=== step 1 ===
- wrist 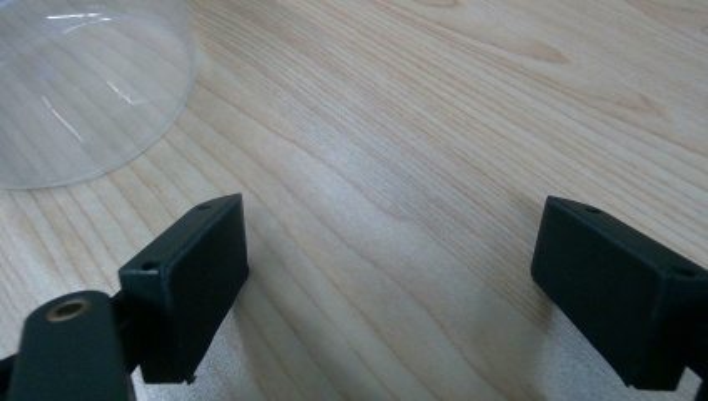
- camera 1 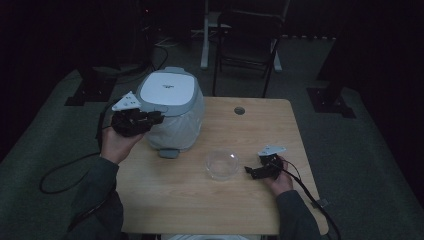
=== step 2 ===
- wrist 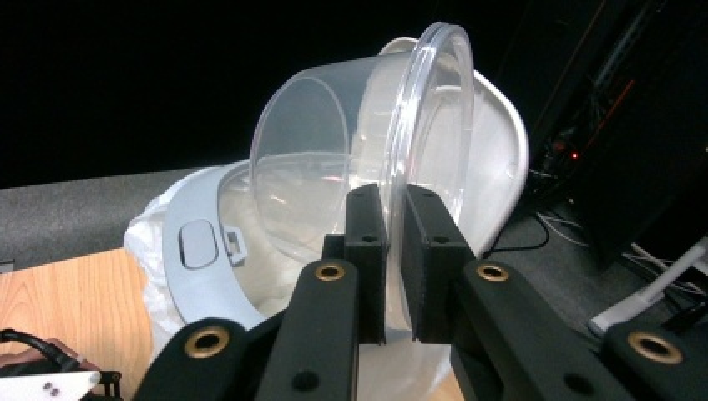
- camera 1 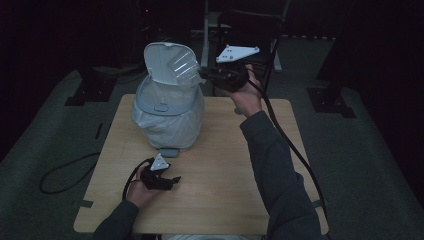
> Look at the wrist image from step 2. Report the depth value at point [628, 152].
About 1451 mm.
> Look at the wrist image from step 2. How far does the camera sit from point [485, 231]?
About 208 mm.
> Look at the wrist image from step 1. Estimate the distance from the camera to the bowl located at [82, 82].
About 134 mm.
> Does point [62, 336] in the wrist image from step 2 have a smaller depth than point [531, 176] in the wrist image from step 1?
No.
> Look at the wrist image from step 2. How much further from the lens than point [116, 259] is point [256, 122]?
About 941 mm.
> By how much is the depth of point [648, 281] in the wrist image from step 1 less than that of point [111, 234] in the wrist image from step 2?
1241 mm.
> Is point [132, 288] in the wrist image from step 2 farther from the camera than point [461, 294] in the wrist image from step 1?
Yes.
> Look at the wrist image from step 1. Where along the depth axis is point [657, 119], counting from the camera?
About 124 mm.
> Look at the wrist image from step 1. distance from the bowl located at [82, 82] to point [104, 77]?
About 8 mm.
